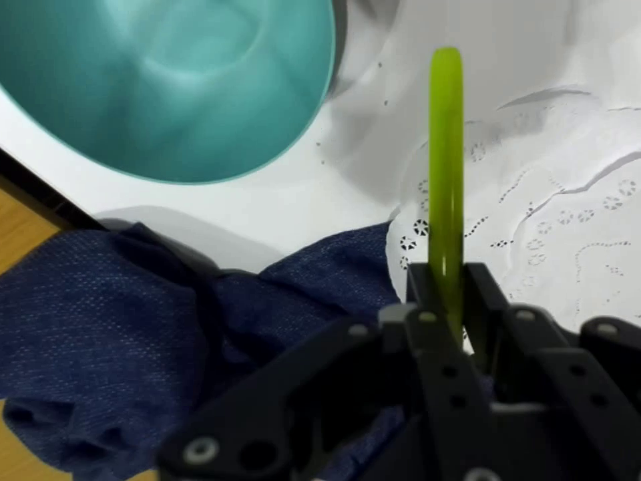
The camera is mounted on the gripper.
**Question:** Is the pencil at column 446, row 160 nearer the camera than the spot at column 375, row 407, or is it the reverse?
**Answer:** The spot at column 375, row 407 is closer to the camera.

